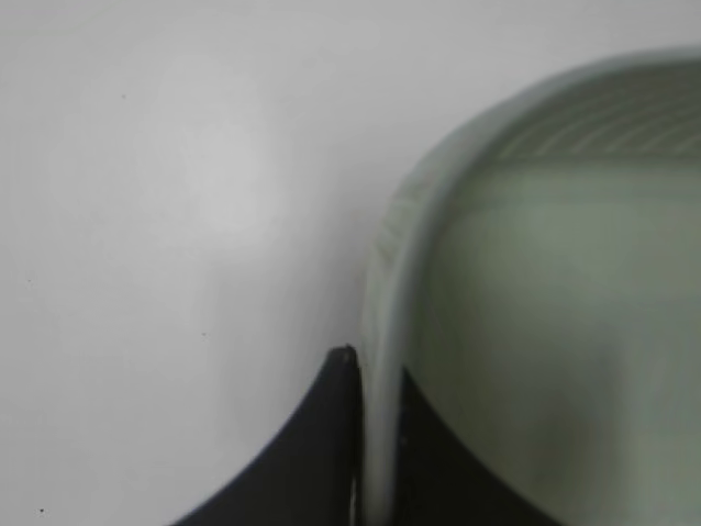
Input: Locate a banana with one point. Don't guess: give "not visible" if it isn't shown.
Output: not visible
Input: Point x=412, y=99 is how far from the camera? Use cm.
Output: around 24.5 cm
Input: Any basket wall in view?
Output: yes
